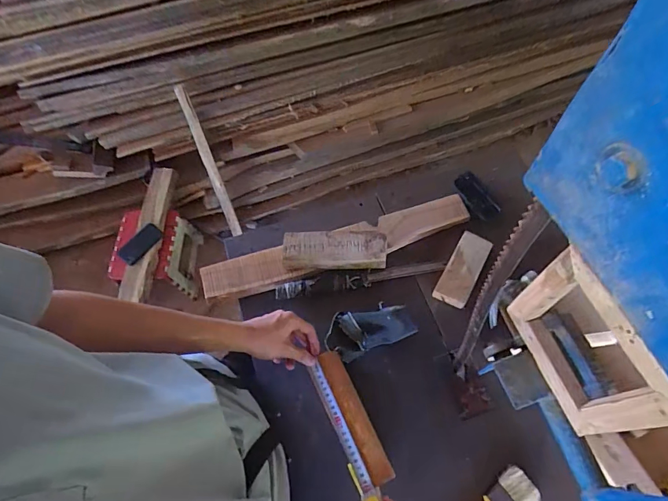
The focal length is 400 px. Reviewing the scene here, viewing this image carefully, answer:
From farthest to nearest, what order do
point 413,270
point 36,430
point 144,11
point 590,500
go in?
point 144,11 > point 413,270 > point 590,500 > point 36,430

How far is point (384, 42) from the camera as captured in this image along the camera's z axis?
140.3cm

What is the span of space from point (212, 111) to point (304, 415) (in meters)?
1.165

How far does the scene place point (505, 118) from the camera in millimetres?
1512

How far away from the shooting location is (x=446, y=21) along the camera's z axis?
1.414 m

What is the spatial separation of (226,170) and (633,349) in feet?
4.598

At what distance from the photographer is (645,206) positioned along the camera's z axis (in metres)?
0.179

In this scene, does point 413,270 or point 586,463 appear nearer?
point 586,463

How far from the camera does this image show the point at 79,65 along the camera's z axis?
1.355 metres

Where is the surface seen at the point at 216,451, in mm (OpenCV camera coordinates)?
(-106, 183, 366)

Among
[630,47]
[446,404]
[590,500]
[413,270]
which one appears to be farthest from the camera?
[413,270]

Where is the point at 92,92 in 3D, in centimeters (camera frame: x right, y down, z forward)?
(-84.1, -54.9, 140.1)

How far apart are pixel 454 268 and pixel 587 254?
1.611 ft

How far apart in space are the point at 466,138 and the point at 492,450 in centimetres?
121.4

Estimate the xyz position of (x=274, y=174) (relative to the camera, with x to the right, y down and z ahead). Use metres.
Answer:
(-0.231, -0.293, 1.552)

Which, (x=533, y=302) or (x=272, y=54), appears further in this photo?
(x=272, y=54)

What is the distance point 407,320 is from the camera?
65.2cm

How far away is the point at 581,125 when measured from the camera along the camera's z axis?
0.643 feet

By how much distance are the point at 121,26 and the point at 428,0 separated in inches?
39.97

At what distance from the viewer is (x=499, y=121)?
152.2 cm

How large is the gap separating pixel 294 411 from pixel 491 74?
1.407m

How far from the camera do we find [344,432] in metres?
0.597

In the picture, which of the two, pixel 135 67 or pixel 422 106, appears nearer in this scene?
pixel 135 67
